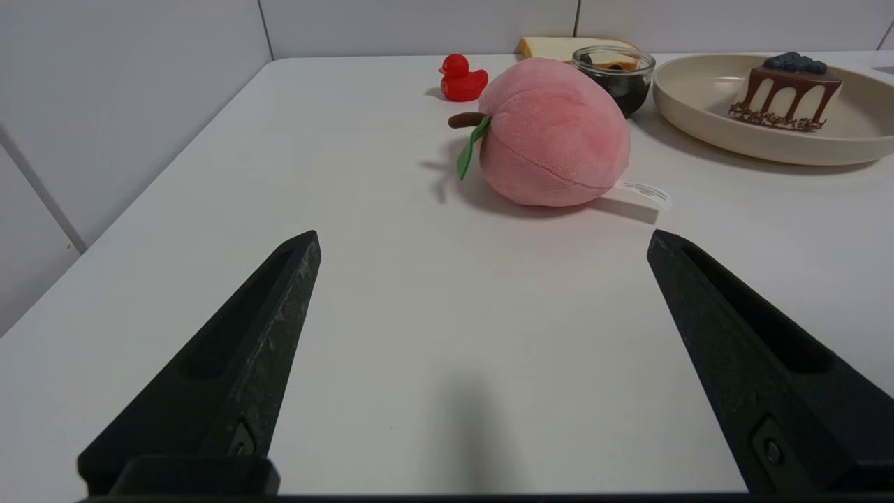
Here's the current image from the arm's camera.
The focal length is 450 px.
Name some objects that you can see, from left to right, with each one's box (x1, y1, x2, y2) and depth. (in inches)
- red rubber duck: [439, 54, 488, 101], 18.3 in
- pink plush peach: [450, 58, 630, 207], 11.0 in
- bread slice: [521, 36, 638, 71], 21.9 in
- glass jar: [572, 45, 655, 118], 16.2 in
- beige plate: [654, 54, 894, 166], 18.5 in
- chocolate cake slice: [728, 52, 842, 131], 15.1 in

